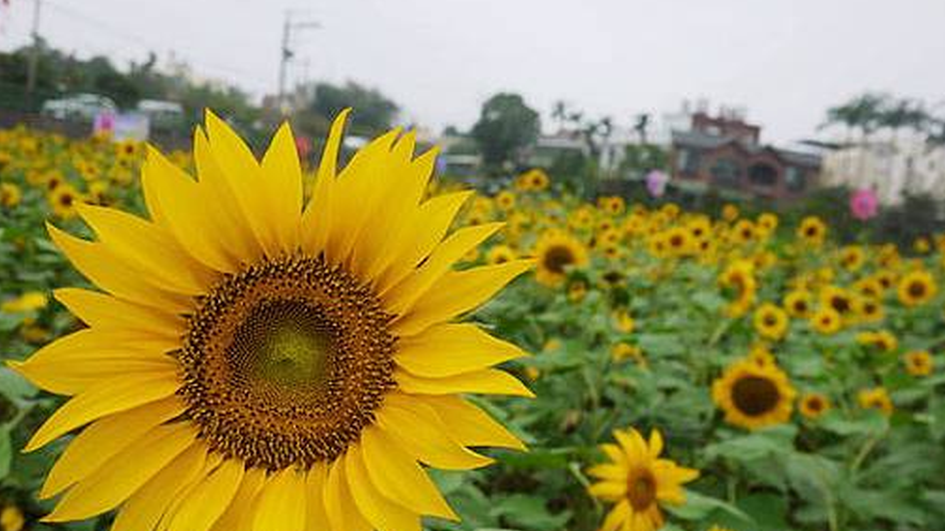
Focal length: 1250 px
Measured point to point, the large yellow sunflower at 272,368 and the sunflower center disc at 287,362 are 0.6 centimeters apart.
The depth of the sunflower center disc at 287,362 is 50.9 centimeters.
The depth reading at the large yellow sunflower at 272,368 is 50.7 centimeters.
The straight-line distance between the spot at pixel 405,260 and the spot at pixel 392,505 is 9.3 centimeters.
